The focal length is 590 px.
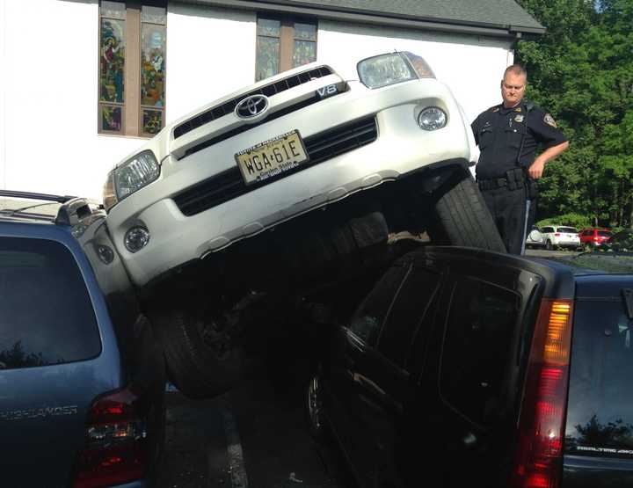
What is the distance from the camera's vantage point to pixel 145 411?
7.19 feet

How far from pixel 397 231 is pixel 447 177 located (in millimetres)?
663

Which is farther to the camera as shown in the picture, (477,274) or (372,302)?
(372,302)

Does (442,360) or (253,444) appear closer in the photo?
(442,360)

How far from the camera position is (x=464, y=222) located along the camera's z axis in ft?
12.2

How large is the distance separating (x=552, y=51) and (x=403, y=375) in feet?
135

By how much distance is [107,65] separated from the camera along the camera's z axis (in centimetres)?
1348

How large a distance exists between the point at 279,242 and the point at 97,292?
1.74 metres

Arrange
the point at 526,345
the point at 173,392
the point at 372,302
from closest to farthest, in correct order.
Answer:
the point at 526,345 < the point at 372,302 < the point at 173,392

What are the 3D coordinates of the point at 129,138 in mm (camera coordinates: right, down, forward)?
(-4347, -2455, 13742)

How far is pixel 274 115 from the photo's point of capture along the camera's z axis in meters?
3.59

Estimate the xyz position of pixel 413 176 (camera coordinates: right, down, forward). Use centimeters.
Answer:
(60, -42, 368)

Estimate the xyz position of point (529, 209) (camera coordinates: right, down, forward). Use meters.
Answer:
(1.67, -0.27, 4.62)

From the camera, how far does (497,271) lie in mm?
2172

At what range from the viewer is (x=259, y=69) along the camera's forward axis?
47.1 feet

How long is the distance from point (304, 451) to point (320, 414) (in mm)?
403

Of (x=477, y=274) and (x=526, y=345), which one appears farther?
(x=477, y=274)

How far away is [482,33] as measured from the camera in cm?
1497

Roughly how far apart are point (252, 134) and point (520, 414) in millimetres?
2301

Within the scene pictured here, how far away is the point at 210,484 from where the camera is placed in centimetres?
361

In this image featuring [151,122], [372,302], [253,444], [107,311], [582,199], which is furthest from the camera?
[582,199]

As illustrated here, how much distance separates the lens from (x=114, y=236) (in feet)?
12.0

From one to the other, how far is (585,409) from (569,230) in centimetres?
3459
